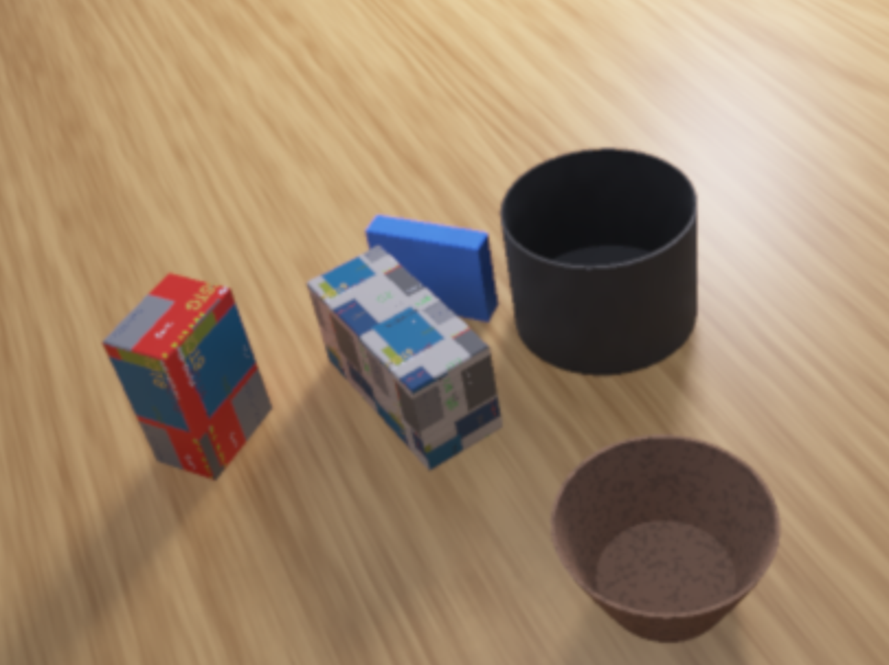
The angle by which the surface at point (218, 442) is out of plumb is 0°.
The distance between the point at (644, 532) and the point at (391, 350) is 14.3 centimeters.
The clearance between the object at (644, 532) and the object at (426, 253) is 14.7 centimeters.
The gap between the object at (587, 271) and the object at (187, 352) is 13.6 centimeters.
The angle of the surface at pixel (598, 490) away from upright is 21°.
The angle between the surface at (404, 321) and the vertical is 90°.
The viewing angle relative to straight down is 48°.
